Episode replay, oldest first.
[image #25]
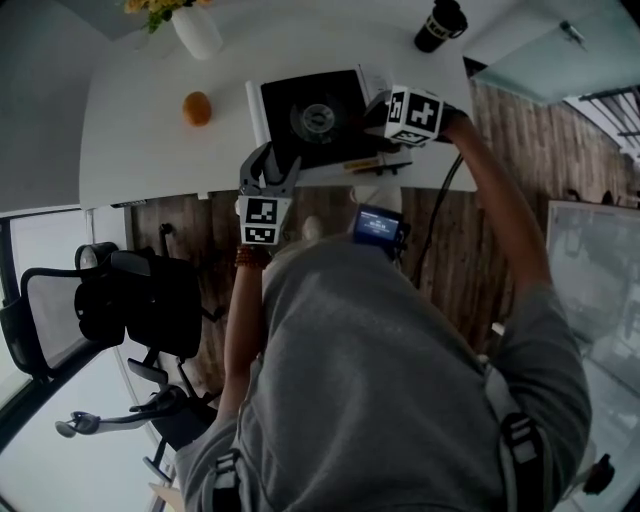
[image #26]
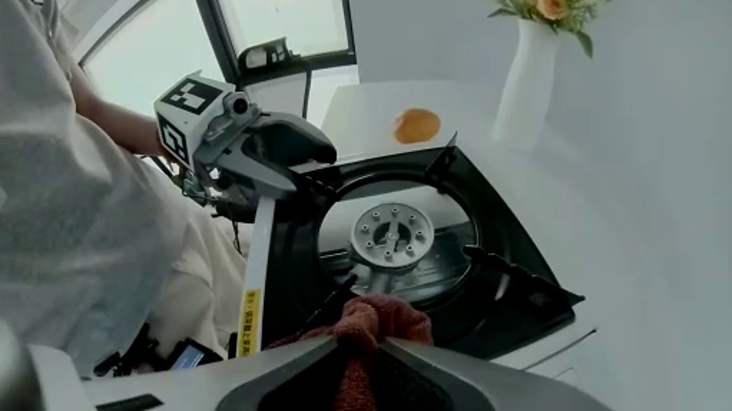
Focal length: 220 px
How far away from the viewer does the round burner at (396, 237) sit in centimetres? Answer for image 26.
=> ~18.3 cm
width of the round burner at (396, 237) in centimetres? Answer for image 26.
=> ~6.7 cm
